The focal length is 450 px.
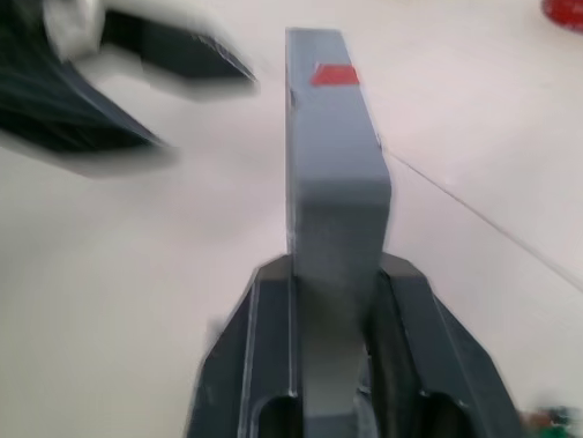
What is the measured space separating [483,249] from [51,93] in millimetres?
233

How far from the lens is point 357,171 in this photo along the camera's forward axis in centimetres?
7.3

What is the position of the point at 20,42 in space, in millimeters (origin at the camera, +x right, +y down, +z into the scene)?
(-86, -56, 145)

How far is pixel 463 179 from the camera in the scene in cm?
30.2

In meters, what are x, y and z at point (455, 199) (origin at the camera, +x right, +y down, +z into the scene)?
(0.107, -0.013, 0.292)

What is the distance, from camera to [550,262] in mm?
253

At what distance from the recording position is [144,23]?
0.681ft

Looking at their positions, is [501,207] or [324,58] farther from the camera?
[501,207]

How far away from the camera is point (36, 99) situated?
0.130m

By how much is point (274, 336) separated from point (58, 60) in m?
0.123

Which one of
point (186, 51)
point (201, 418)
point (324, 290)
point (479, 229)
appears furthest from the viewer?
point (479, 229)

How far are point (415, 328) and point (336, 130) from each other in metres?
0.037

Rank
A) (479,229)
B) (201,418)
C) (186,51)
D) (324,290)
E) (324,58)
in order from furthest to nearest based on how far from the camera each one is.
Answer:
(479,229)
(186,51)
(324,58)
(324,290)
(201,418)

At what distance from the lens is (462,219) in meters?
0.281

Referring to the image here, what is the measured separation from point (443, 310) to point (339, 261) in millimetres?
19

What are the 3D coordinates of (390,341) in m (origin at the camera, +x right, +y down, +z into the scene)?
(0.016, 0.020, 0.071)

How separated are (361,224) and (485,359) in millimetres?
28

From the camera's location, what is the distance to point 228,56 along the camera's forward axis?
19.6cm

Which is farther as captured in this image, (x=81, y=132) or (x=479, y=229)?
(x=479, y=229)

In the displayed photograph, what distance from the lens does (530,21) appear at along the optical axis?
43.5cm

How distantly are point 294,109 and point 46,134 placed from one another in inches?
3.34

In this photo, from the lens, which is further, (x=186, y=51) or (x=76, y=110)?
(x=186, y=51)

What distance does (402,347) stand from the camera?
0.066 metres
